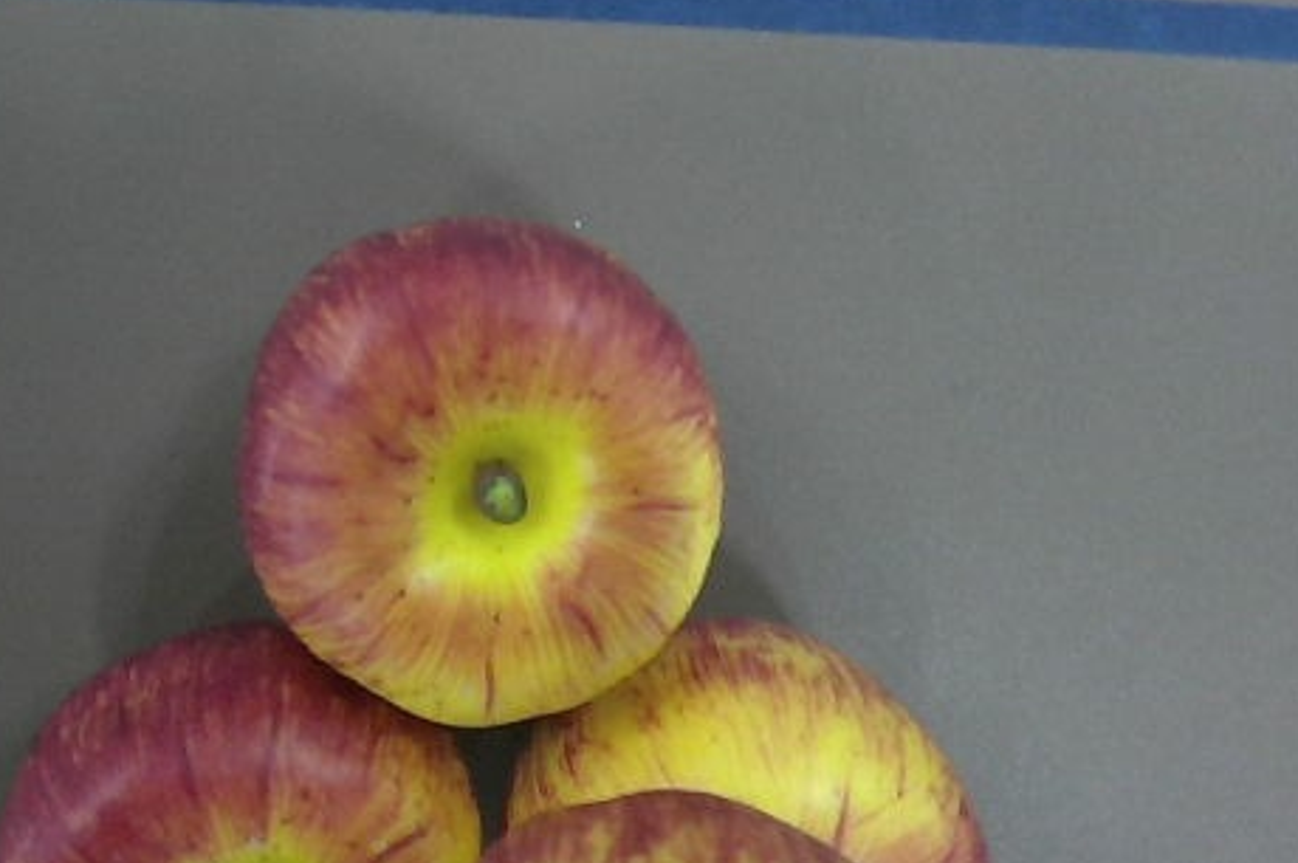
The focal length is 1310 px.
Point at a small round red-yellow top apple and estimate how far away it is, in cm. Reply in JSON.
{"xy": [481, 461], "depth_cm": 17.3}
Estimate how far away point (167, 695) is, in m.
0.182
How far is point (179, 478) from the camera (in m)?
0.222
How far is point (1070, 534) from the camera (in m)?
0.242
